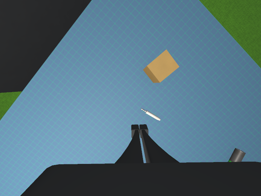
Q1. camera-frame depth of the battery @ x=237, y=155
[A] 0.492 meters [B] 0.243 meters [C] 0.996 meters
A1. [B]

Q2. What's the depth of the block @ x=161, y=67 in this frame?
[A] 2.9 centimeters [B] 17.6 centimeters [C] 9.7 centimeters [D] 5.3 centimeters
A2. [B]

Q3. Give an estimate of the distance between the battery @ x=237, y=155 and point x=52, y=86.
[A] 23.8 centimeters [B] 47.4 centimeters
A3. [B]

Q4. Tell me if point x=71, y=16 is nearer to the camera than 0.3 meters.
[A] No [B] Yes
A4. [A]

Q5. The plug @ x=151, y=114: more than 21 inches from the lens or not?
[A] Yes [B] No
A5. [B]

